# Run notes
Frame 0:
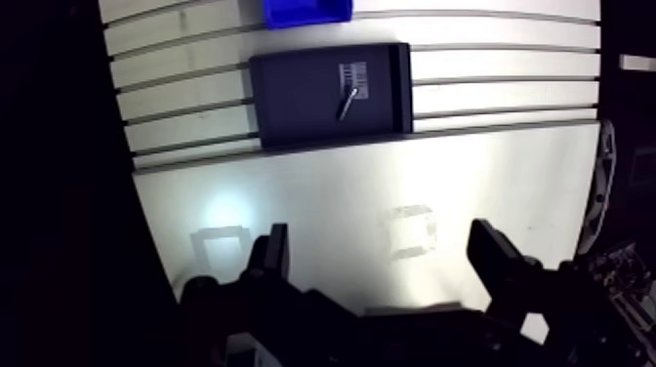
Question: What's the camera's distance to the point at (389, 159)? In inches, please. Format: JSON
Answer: {"result_in": 21.1}

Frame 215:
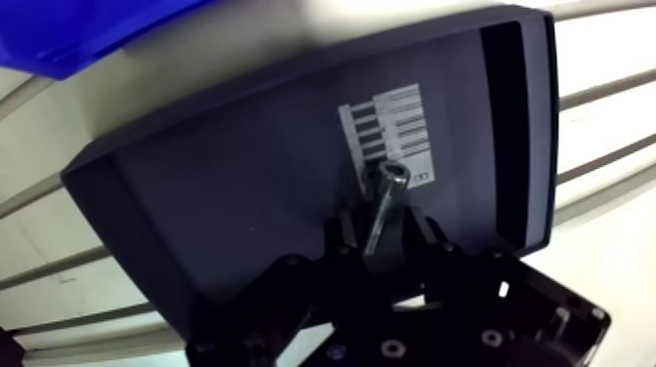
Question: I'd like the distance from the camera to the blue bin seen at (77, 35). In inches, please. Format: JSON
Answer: {"result_in": 4.0}

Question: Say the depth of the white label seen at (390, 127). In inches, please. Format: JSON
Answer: {"result_in": 6.3}

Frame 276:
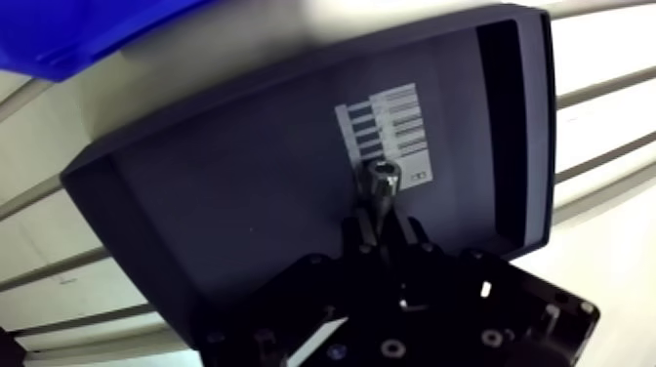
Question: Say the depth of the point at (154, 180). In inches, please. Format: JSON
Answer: {"result_in": 6.5}

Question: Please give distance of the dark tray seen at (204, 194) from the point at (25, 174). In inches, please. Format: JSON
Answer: {"result_in": 4.2}

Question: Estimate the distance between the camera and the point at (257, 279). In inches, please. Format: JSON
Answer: {"result_in": 7.9}

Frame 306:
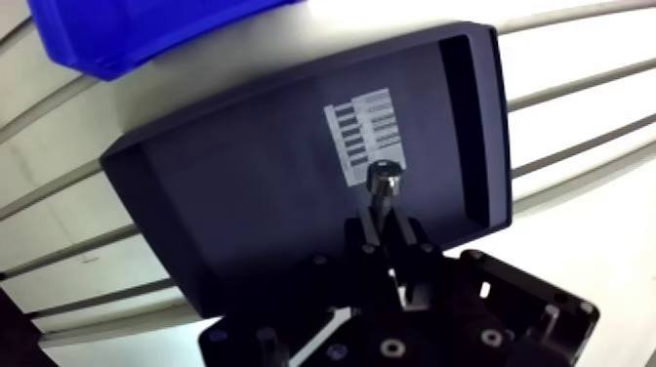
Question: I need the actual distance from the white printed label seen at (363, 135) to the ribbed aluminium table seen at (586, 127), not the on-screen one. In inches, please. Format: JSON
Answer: {"result_in": 6.7}

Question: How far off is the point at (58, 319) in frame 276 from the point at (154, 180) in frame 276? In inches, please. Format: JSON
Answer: {"result_in": 6.6}

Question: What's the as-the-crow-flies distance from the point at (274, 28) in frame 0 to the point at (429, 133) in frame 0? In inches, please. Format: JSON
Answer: {"result_in": 10.5}

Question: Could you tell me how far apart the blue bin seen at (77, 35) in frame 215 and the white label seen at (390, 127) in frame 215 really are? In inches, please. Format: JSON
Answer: {"result_in": 5.1}

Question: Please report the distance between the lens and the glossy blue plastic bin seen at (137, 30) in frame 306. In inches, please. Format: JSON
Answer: {"result_in": 6.1}

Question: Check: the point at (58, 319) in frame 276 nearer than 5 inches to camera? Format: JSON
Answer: {"result": false}

